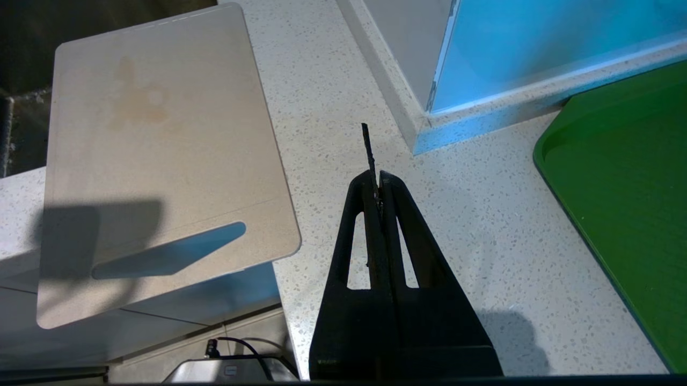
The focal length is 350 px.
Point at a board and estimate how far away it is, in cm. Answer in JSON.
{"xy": [155, 150], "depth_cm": 38.3}
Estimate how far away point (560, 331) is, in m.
0.293
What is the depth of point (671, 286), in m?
0.305
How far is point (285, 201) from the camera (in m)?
0.353
